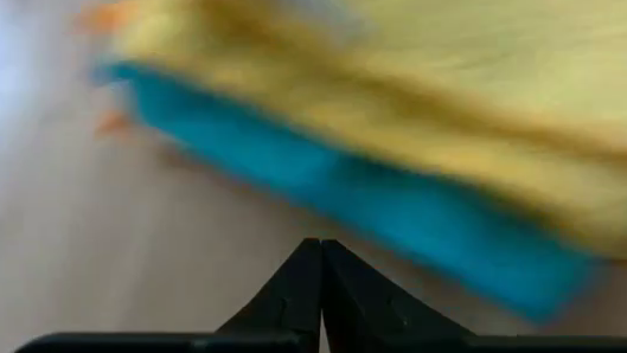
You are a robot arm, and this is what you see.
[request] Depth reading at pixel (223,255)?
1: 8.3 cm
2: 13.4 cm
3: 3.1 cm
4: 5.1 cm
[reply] 2
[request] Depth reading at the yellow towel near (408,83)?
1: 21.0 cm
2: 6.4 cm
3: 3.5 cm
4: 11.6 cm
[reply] 4
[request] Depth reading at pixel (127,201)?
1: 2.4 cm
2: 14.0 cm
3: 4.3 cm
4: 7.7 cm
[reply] 2
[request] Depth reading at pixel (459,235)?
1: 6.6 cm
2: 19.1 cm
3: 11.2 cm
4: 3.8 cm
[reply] 3
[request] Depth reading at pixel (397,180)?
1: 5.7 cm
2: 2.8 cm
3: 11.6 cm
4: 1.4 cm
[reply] 3
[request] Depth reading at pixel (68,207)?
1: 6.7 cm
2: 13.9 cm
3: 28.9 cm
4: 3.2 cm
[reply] 2
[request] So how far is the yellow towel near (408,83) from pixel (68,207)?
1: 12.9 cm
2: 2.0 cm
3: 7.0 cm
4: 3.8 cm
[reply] 1
